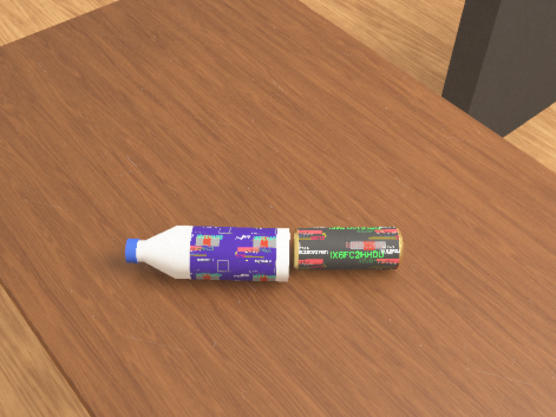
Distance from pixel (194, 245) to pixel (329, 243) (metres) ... 0.165 metres
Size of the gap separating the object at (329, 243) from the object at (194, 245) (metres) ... 0.005 metres
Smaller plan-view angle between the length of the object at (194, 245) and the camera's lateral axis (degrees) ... 1 deg
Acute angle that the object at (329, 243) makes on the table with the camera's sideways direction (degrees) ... 2 deg
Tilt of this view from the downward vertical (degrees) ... 41 deg
